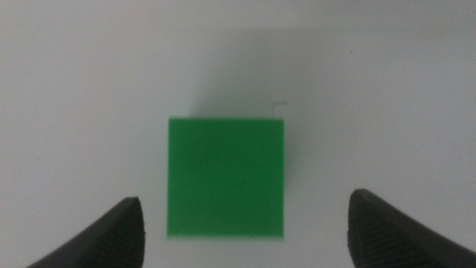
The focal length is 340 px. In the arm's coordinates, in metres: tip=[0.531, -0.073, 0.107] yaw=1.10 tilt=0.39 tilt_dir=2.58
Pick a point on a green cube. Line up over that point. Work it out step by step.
Green cube: at (225, 196)
Where the gripper would land: (245, 209)
Gap right in the picture ≈ -0.008 m
Gap up in the picture ≈ 0.005 m
Picture right, in the arm's axes = (cos(yaw), sin(yaw)) = (cos(1.10), sin(1.10)) = (0.454, 0.891)
Picture up, in the arm's axes = (-sin(yaw), cos(yaw)) = (-0.891, 0.454)
Move = gap right * picture right + gap up * picture up = -0.008 * (0.454, 0.891) + 0.005 * (-0.891, 0.454) = (-0.008, -0.005) m
Goal = tip + move = (0.531, -0.073) + (-0.008, -0.005) = (0.523, -0.078) m
Length of the move = sqrt((-0.008)^2 + (-0.005)^2) = 0.009 m
Lined up before the move (within 0.02 m)? 0.009 < 0.02, so yes
